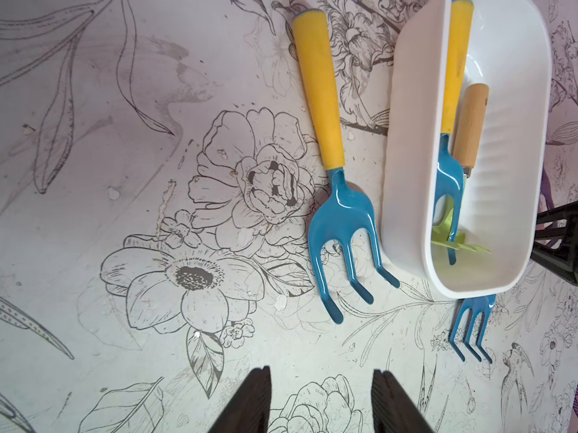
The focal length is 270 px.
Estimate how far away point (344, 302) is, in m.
0.245
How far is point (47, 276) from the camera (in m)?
0.146
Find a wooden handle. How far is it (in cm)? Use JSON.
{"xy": [469, 127], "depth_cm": 27.9}
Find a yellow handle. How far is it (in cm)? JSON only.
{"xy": [310, 24], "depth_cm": 18.4}
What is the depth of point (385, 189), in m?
0.249
